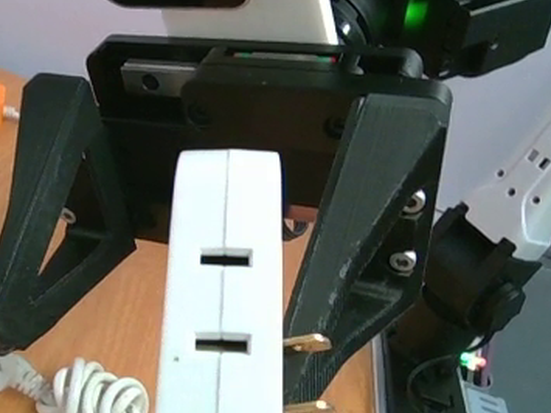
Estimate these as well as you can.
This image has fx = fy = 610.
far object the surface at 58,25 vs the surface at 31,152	The surface at 58,25.
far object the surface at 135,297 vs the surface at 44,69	The surface at 44,69.
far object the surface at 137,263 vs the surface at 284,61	The surface at 137,263.
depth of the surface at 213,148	7.1 in.
